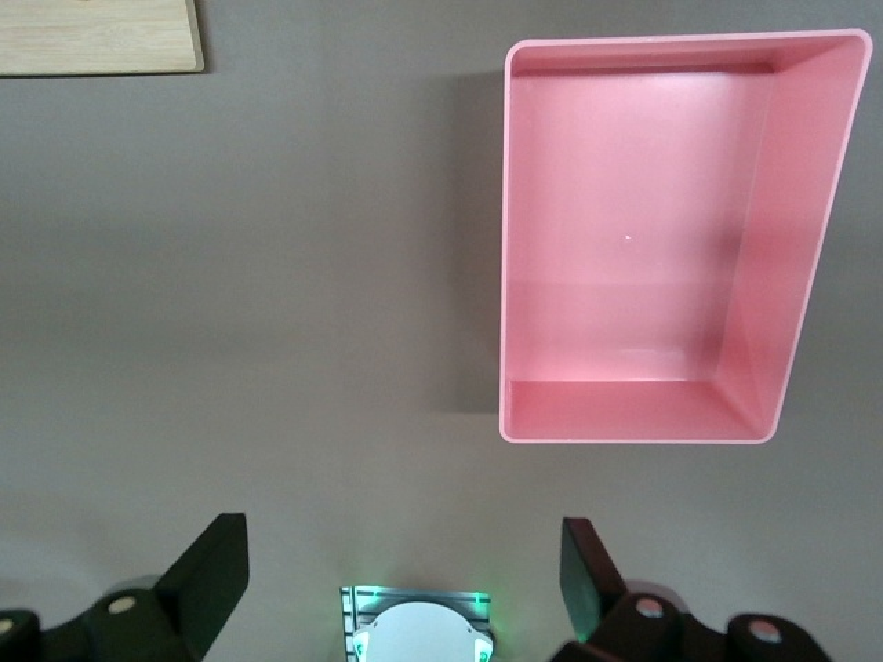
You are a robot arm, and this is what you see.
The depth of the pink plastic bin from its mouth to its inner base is 4 inches.
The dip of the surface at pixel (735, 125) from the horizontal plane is 1 degree.
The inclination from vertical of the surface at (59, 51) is 88 degrees.
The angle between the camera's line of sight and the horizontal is 67 degrees.
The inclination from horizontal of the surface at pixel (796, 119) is 88 degrees.
